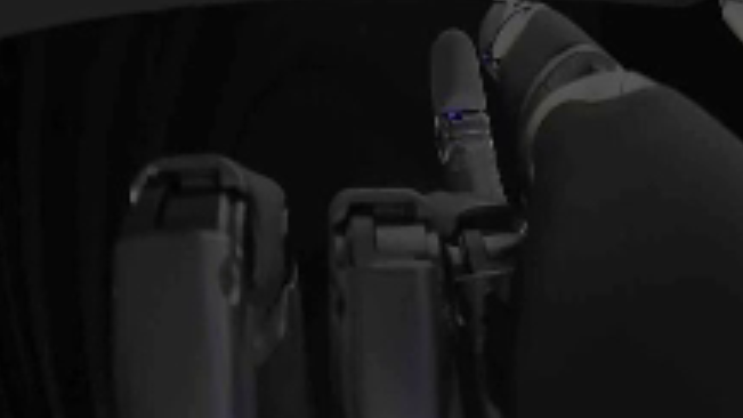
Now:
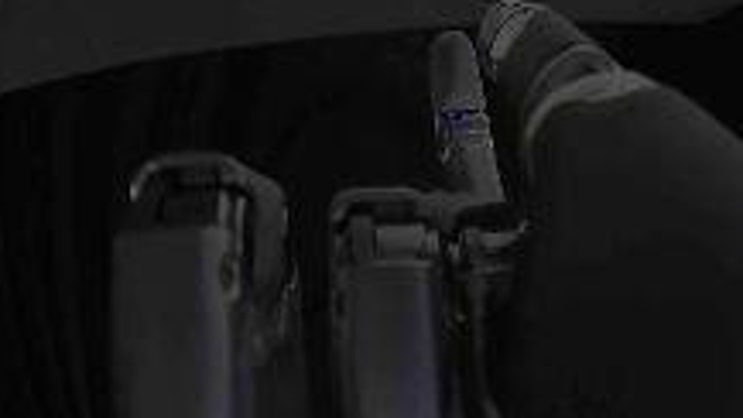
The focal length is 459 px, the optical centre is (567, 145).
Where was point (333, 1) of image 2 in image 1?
out of view
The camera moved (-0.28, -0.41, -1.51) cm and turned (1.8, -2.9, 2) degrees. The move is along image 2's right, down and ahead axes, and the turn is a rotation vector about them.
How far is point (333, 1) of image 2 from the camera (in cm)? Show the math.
Same point in image 1: out of view, so can't triangulate
Depth by eye ≈ 30.1 cm
